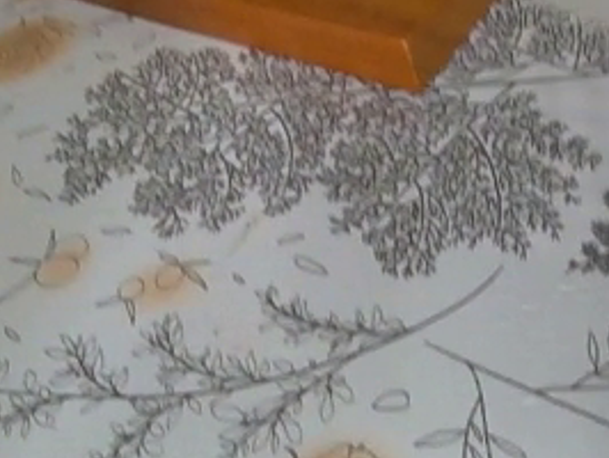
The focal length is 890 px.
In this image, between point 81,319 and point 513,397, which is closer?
point 513,397

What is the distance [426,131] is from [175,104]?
0.241 ft

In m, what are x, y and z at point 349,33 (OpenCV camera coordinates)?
(0.011, -0.049, 0.219)

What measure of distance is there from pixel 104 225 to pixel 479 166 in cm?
9.2

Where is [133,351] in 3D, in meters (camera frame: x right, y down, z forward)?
(-0.035, 0.025, 0.196)

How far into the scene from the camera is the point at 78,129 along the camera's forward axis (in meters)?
0.251

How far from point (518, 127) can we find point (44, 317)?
116 millimetres

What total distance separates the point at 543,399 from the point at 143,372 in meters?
0.082

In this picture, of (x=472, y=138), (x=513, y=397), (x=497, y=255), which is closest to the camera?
(x=513, y=397)

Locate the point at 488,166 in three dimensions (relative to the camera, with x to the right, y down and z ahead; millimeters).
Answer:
(42, -14, 198)

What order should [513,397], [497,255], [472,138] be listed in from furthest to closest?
1. [472,138]
2. [497,255]
3. [513,397]

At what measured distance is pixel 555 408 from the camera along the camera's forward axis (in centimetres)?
15.8

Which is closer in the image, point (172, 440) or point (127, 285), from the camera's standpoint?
point (172, 440)

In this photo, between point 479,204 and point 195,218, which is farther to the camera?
point 195,218

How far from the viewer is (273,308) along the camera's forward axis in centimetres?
19.2

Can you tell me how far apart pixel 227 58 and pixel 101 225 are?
0.061 metres

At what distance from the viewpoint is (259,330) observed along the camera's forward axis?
0.621 ft

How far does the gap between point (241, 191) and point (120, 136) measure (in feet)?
0.151

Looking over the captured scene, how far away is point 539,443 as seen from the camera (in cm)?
15.6

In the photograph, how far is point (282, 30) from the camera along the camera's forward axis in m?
0.235

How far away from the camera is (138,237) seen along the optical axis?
0.217 m

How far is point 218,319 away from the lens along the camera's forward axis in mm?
195

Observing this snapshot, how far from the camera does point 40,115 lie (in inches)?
10.24
